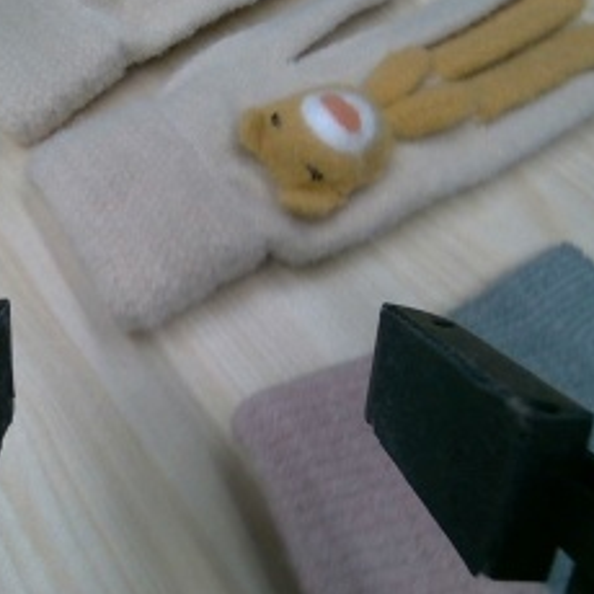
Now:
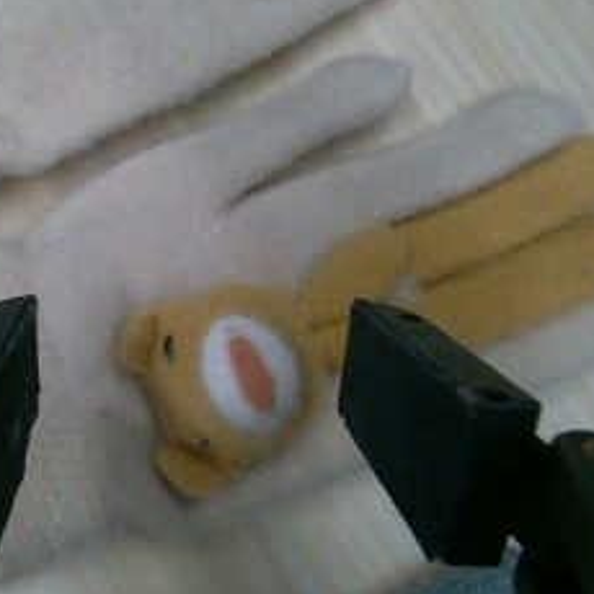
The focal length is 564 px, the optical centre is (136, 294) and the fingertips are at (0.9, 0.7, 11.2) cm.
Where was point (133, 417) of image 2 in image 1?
[254, 185]
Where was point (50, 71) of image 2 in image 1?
out of view
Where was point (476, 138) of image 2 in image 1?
out of view
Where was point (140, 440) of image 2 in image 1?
[263, 200]
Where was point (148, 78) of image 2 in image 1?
out of view
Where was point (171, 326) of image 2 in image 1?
[274, 109]
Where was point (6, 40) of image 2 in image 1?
out of view
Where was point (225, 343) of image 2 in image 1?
[318, 98]
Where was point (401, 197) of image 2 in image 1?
[418, 32]
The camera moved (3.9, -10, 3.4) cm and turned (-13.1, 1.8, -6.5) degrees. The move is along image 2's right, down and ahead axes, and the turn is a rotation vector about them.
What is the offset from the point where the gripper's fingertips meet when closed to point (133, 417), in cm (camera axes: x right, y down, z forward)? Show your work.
In image 1: (254, 185)
Lens distortion: small
Corrected for the turn = (254, 185) rotated by (13.1, -1.8, 6.5) degrees = (263, 59)
Parallax in y = 59 - 417 = -358 px
Pixels from centre = 59 - 294 = -235 px
Depth = (focal length · move down - pixels from centre · move ahead) / parallax = (564 · (-10) - (-235) · 3.4) / (-358) = (-5640 - (-799)) / (-358) = -4841 / (-358) = 13.5 cm
Right of the camera = (x - centre x) · depth / focal length = (133 - 136) · 13.5 / 564 = -0.1 cm
Down from the camera = (y - centre y) · depth / focal length = (417 - 294) · 13.5 / 564 = 2.9 cm
Offset = (right, down, depth) - fingertips = (-0.1, 2.9, 13.5) - (0.9, 0.7, 11.2) = (-1.0, 2.2, 2.3) cm
Would closing now pinch that exact spot? no
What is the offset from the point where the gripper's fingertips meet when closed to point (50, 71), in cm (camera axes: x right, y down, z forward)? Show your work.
In image 1: out of view, so can't triangulate
Depth by eye ≈ 14.9 cm
Right of the camera = (x - centre x) · depth / focal length = (50 - 136) · 14.9 / 564 = -2.3 cm
Down from the camera = (y - centre y) · depth / focal length = (71 - 294) · 14.9 / 564 = -5.9 cm
Offset = (right, down, depth) - fingertips = (-2.3, -5.9, 14.9) - (0.9, 0.7, 11.2) = (-3.2, -6.6, 3.7) cm
Would closing now pinch that exact spot? no
